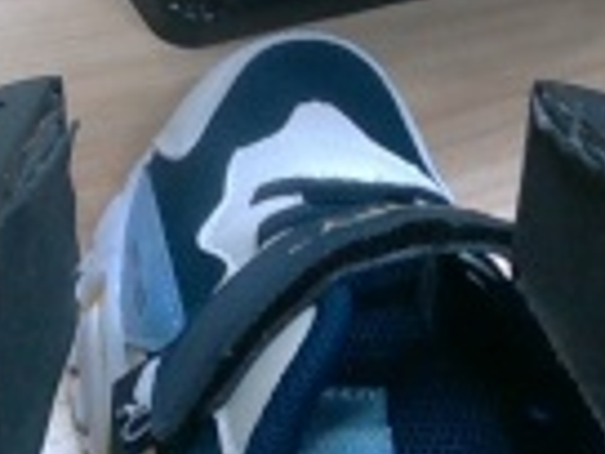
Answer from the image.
The photo places point (584, 291) at a depth of 3.9 inches.
Measured from the camera, point (335, 416) is 6.8 inches away.
The depth of point (398, 358) is 7.0 inches.
In this photo, of point (162, 273) and point (553, 60), the more distant one is point (553, 60).
The scene depth at point (73, 411) is 8.6 inches.
The photo places point (491, 166) at a depth of 12.4 inches.
The straight-line distance between point (398, 358) and point (335, 416) is 0.6 inches.
